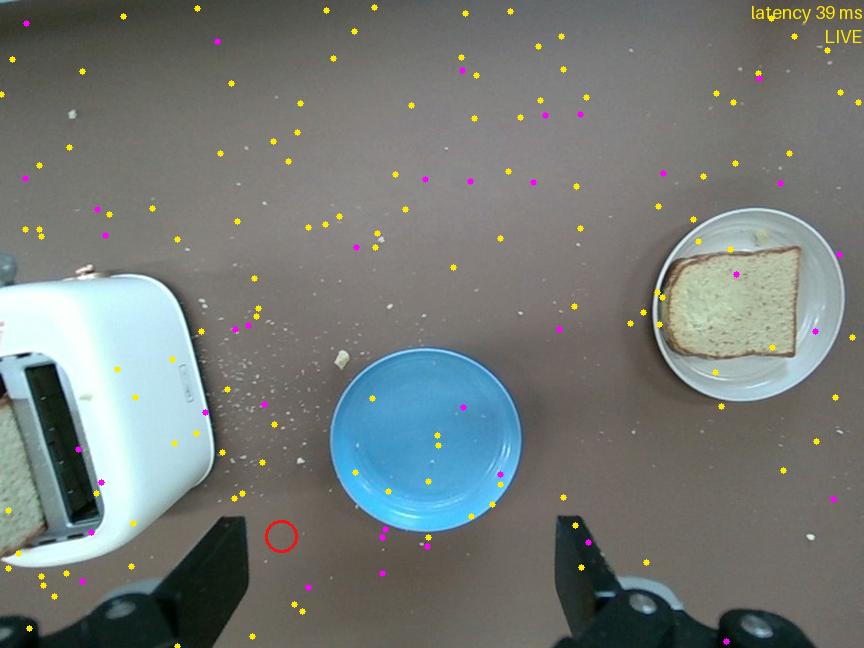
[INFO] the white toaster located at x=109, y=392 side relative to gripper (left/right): left
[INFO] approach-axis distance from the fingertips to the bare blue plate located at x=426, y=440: 389 mm
